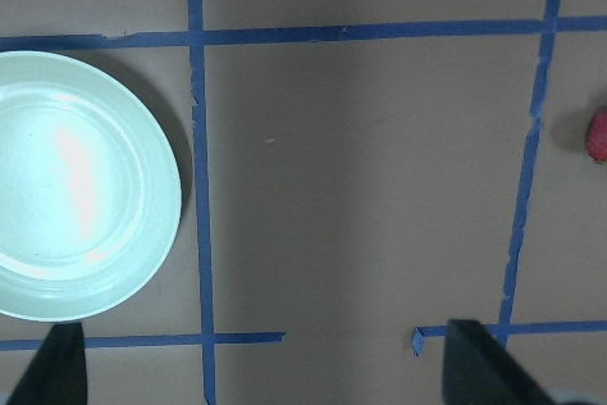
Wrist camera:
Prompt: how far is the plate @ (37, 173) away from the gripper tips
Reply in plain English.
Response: 12.2 in in a straight line.

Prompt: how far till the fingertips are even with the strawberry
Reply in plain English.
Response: Still 10.6 in.

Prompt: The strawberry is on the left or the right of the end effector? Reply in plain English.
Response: Right!

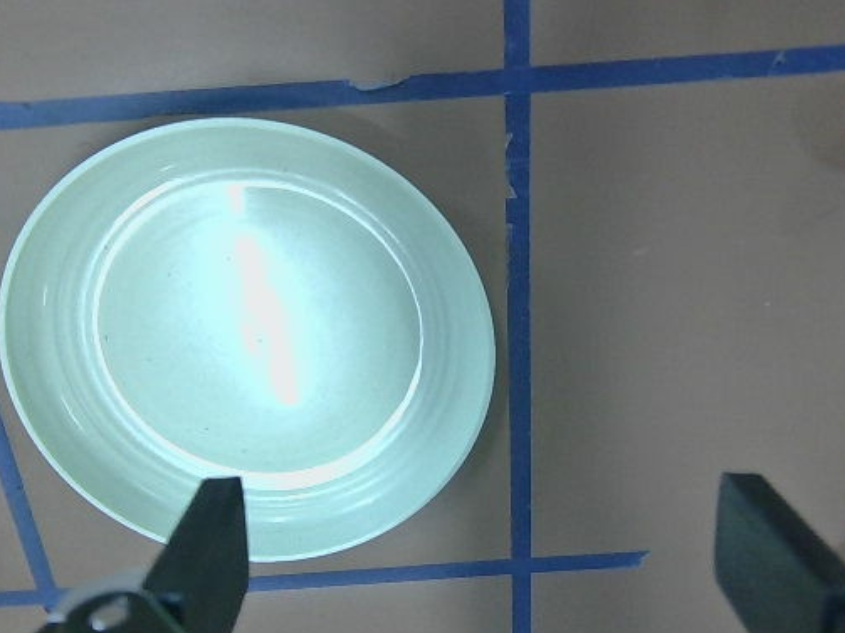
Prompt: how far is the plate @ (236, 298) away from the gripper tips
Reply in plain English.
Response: 7.6 in in a straight line.

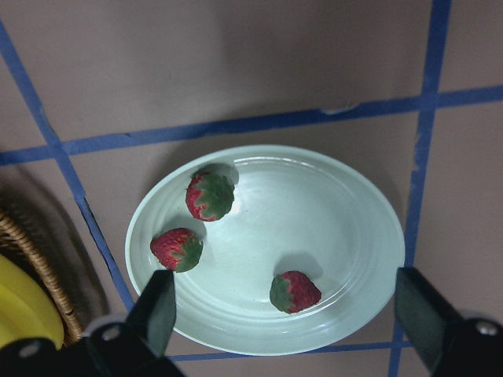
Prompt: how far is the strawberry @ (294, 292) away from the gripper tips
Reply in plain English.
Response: 5.0 in in a straight line.

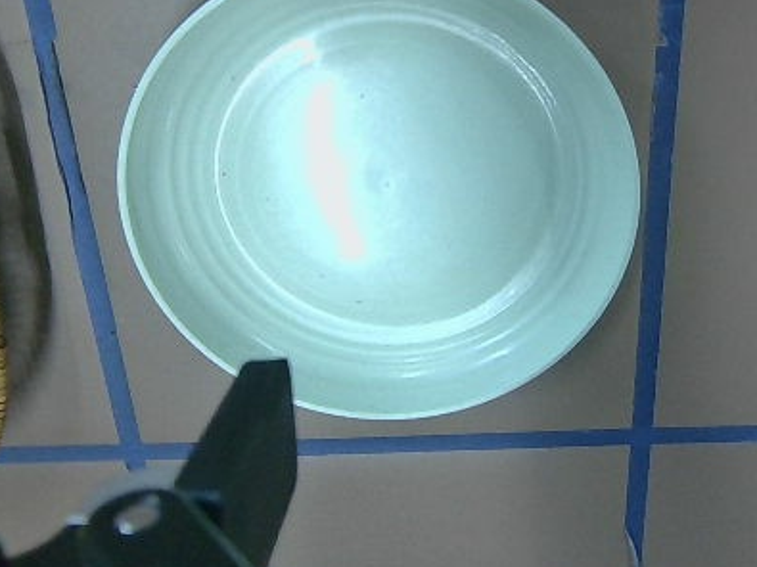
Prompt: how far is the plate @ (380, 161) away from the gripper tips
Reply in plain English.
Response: 8.2 in in a straight line.

